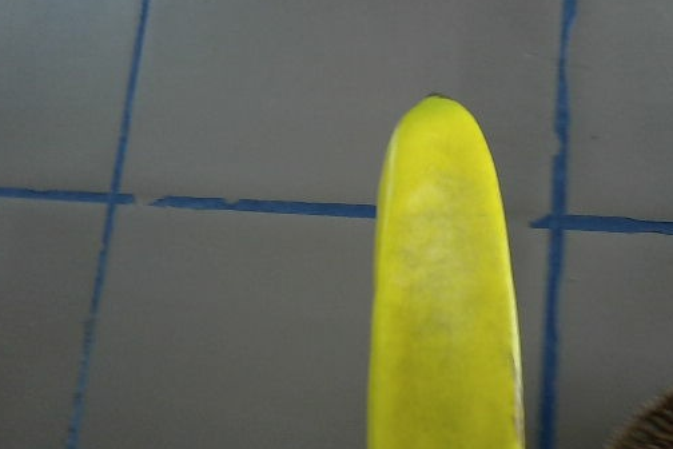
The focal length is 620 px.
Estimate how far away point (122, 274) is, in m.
0.545
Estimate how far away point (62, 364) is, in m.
0.552
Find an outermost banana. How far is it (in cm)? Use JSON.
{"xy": [446, 421], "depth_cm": 13.6}
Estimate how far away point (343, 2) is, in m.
0.512
